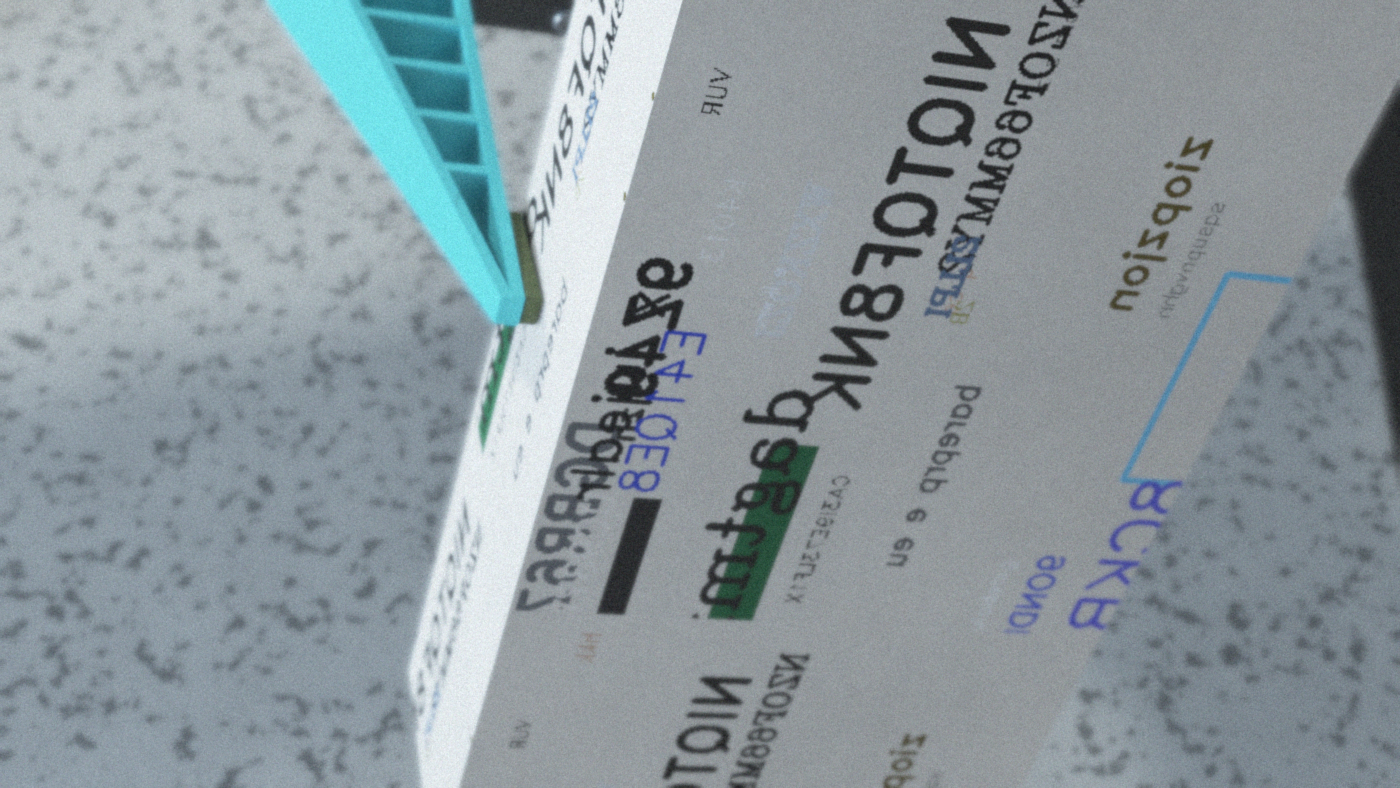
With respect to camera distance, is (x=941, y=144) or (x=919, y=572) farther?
(x=919, y=572)

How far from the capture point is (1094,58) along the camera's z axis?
8.61 inches

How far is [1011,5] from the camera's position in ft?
0.696

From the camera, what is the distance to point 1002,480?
0.258m

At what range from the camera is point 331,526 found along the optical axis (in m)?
0.478

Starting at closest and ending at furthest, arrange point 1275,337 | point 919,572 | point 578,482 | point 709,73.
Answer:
point 709,73 → point 578,482 → point 919,572 → point 1275,337

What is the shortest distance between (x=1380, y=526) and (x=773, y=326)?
29.0 cm

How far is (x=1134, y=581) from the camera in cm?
46.7

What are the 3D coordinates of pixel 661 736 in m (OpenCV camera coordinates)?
(-0.005, 0.047, 0.277)

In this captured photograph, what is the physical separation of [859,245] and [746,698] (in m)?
0.076

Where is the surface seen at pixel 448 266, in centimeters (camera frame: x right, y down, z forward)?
(-6.7, -3.4, 53.7)

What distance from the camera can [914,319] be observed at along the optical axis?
0.238 metres

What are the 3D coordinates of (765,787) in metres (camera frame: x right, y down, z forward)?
(0.009, 0.056, 0.289)

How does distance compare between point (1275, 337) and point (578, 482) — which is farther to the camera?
point (1275, 337)

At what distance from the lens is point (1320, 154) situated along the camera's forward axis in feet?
0.766

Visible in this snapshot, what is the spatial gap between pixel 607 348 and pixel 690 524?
3.1 cm

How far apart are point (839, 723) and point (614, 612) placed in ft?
0.139

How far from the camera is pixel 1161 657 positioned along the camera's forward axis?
1.486 feet

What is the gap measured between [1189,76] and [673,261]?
60 mm

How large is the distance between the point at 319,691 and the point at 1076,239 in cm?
26.1

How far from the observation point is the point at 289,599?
46.3 cm

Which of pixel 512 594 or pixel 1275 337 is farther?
pixel 1275 337

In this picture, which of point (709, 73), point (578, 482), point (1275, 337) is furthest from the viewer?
point (1275, 337)
